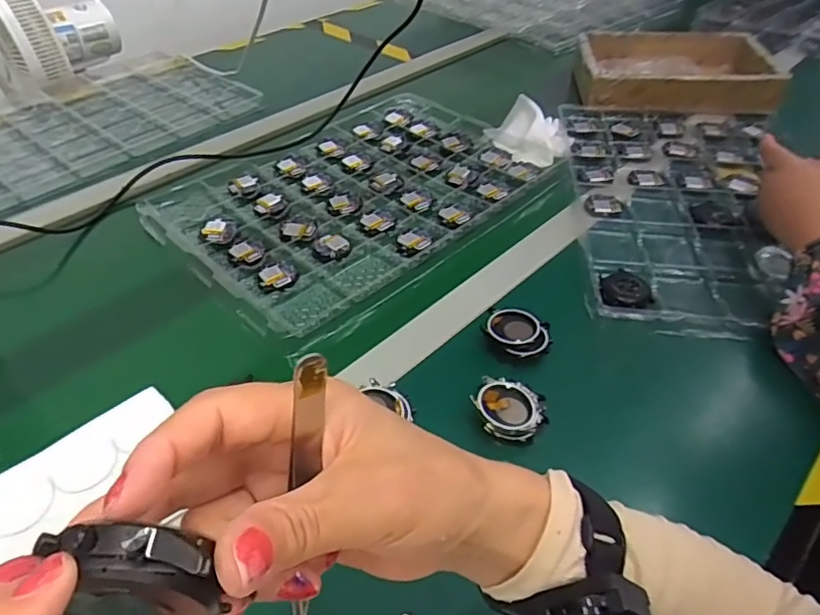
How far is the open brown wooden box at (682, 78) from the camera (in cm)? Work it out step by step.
Endpoints: (573, 69), (790, 76)
Actual span ≈ 33.1 cm
Apparent span = √((790 − 573)² + (76 − 69)²) = 217 px
Focal length ≈ 570 px
Distance = focal length × actual span / apparent span = 570 × 33.1 / 217 = 86.9 cm
